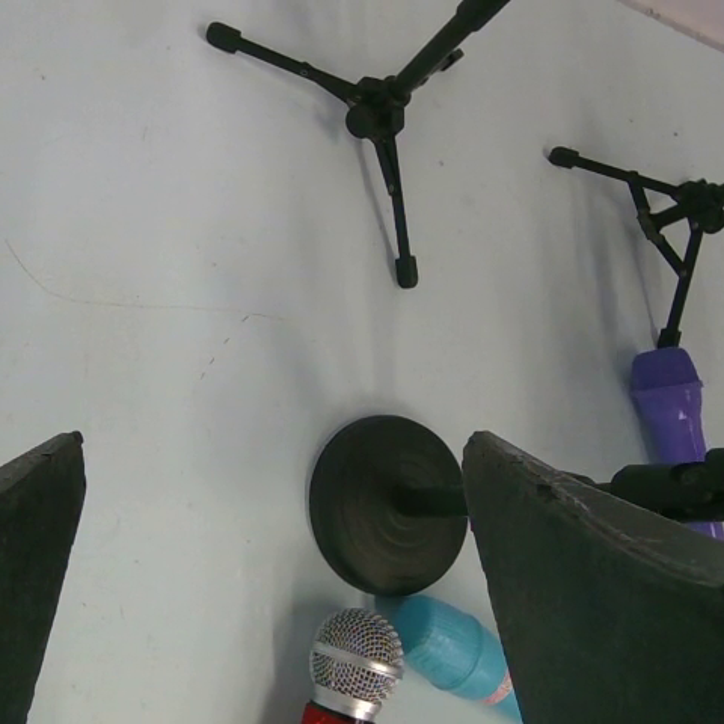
[request] lateral offset of the tripod stand @ (374, 97) from the gripper fingers (millimetres)? Leave out the unit. Positive means right.
[reply] 65
[request] Tell me whether the jaws would still fall short of the tripod stand @ (374, 97) once pushed 500 millimeters along their axis.
[reply] no
